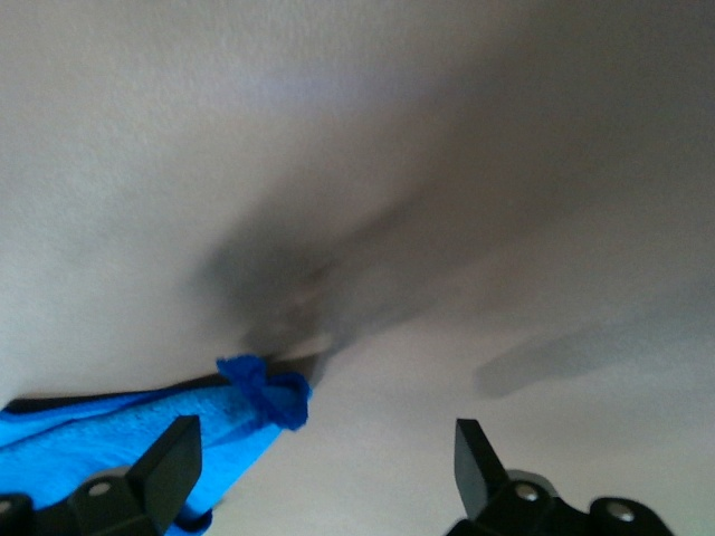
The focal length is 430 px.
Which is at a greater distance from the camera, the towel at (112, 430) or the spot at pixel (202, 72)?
the towel at (112, 430)
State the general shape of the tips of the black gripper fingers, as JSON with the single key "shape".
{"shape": "angular wedge"}
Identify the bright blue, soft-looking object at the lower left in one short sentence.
It is a blue cloth, probably a towel.
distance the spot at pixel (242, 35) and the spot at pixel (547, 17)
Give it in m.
roughly 0.063 m
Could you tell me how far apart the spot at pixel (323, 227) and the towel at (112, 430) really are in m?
roughly 0.165 m
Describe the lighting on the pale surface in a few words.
Dim and uneven, with soft shadows
